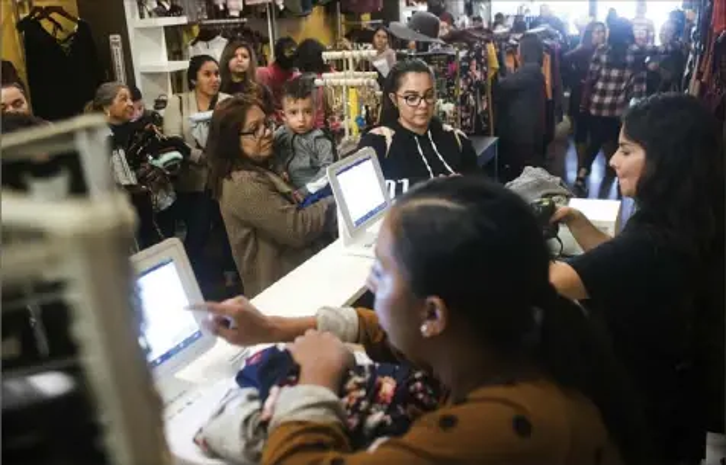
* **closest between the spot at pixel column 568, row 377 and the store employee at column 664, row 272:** The spot at pixel column 568, row 377
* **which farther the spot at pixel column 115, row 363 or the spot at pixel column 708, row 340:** The spot at pixel column 708, row 340
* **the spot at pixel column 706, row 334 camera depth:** 2.90 metres
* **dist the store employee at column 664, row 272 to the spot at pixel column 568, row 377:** 0.69 metres
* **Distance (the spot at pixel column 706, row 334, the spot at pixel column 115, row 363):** 1.76 metres
